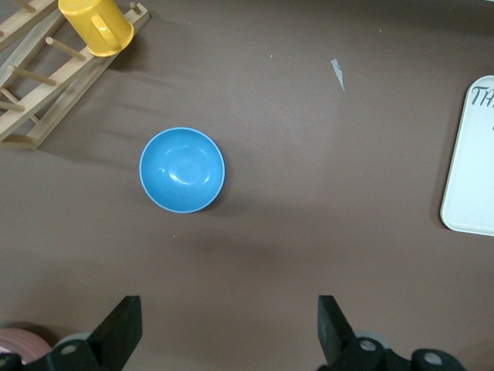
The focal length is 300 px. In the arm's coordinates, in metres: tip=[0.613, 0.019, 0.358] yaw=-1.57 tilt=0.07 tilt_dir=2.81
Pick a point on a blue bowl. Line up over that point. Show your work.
Blue bowl: at (182, 164)
Going straight down, the gripper lands at: (248, 193)
Error right in the picture ≈ -0.110 m
Error up in the picture ≈ 0.054 m
Picture right, in the arm's axes = (cos(yaw), sin(yaw)) = (cos(-1.57), sin(-1.57)) = (0.001, -1.000)
Picture up, in the arm's axes = (-sin(yaw), cos(yaw)) = (1.000, 0.001)
Move = error right * picture right + error up * picture up = -0.110 * (0.001, -1.000) + 0.054 * (1.000, 0.001) = (0.054, 0.110) m
Target = tip + move = (0.613, 0.019) + (0.054, 0.110) = (0.667, 0.129) m
Length of the move = sqrt(0.054^2 + 0.110^2) = 0.123 m
Lined up before moving (within 0.02 m)? 0.123 >= 0.02, so no
